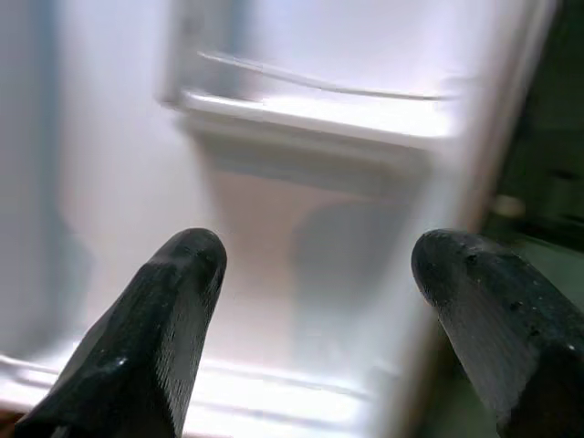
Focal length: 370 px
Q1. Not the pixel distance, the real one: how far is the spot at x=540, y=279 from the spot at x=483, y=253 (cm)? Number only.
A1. 1.2

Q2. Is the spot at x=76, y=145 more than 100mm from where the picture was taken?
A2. yes

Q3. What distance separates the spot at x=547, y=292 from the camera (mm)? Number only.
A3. 67

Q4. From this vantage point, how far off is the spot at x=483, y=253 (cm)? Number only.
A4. 7.9

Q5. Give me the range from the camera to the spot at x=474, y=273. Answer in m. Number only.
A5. 0.076

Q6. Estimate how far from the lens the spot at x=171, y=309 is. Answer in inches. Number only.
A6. 2.6

